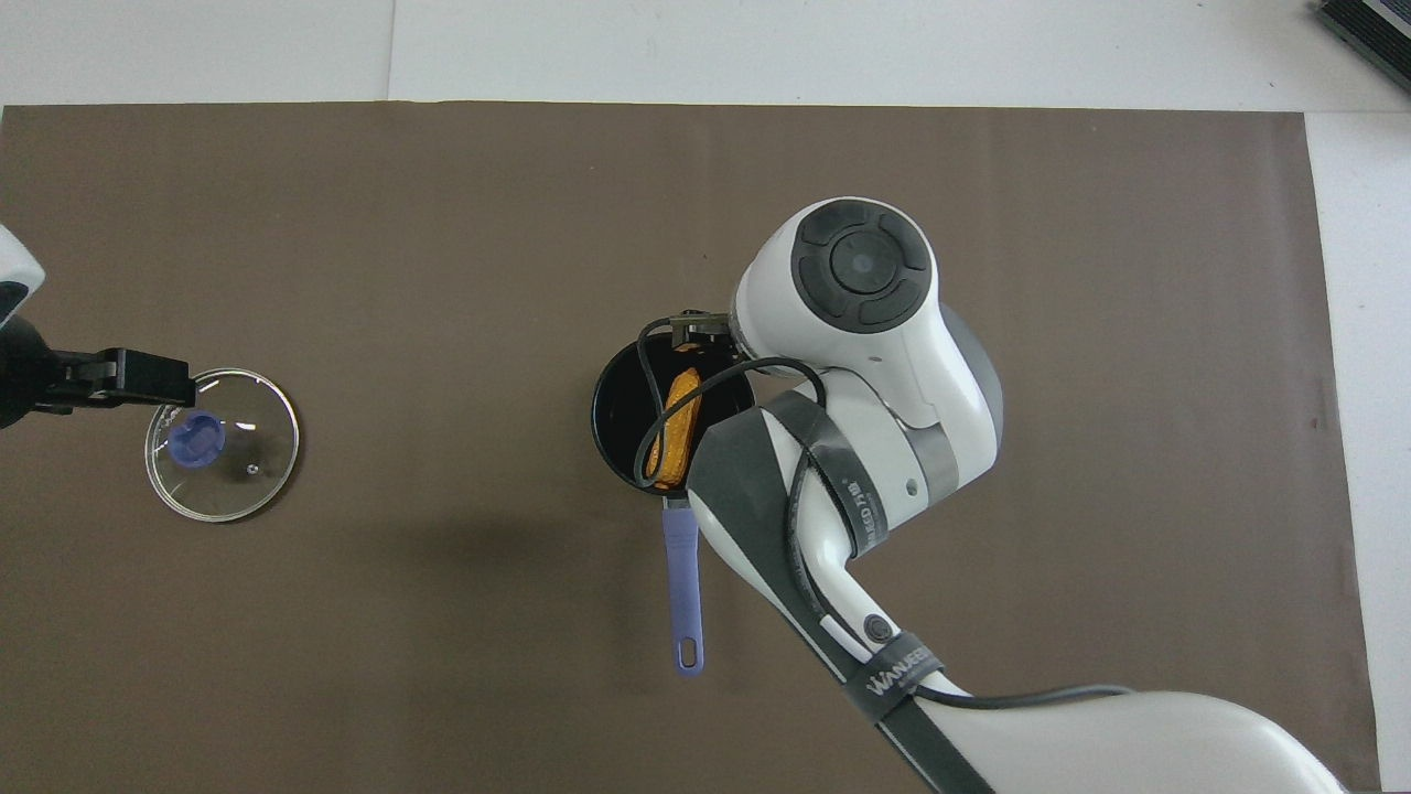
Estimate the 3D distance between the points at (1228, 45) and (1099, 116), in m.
0.199
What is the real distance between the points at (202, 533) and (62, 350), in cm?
43.4
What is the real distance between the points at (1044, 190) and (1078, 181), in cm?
4.4
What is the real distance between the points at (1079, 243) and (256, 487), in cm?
100.2
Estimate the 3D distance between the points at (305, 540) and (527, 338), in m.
0.334
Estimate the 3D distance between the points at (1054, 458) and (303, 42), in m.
1.044
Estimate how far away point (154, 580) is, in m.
0.840
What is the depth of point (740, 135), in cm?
92.8
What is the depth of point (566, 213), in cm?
91.2
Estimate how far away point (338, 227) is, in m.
0.900
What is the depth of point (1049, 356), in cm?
89.0
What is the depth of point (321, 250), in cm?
89.7
